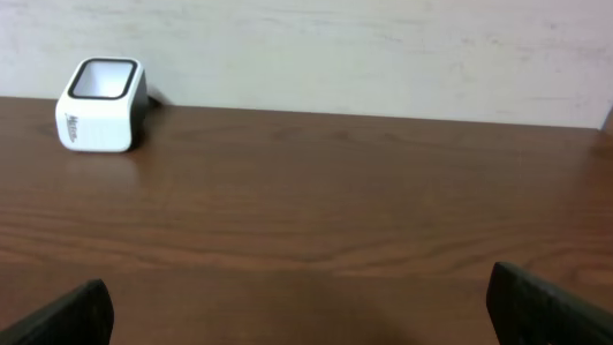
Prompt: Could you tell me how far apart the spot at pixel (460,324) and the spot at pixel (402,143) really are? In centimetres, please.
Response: ~30.5 cm.

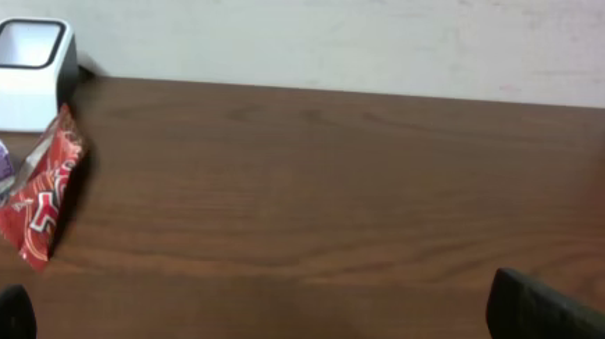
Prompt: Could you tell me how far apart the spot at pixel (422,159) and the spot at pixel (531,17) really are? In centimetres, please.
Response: ~27.2 cm.

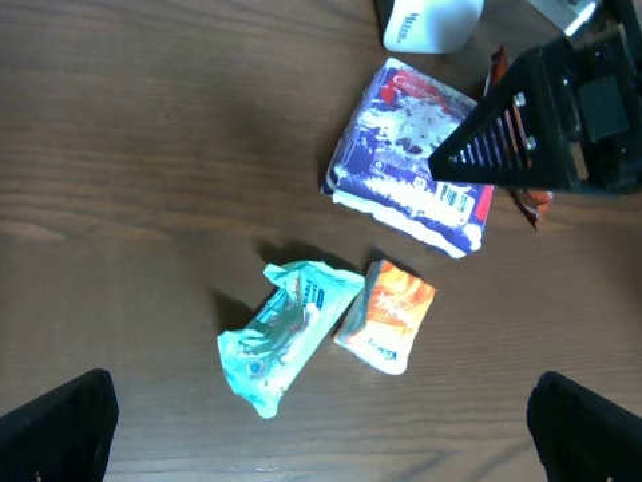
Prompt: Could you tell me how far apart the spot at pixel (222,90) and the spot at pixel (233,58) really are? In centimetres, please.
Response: ~3.5 cm.

